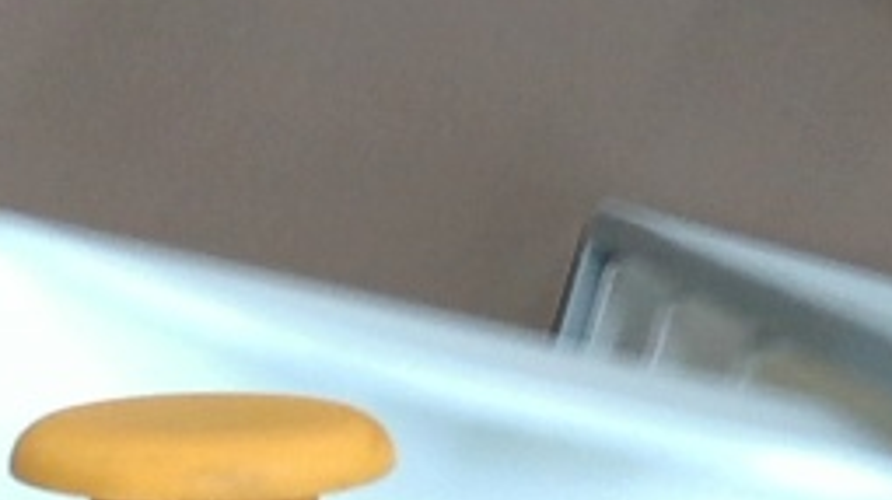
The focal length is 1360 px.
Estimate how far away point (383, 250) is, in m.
0.462
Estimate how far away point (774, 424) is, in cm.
25.2
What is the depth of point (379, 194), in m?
0.458
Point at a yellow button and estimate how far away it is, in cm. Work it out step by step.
Location: (180, 473)
Edges: (19, 475), (379, 475)
Size in pixels = 379 − 19 = 360 px
True size ≈ 3.7 cm
Depth = focal length × true size ÷ size in pixels = 1360 × 3.7 ÷ 360 = 14.0 cm
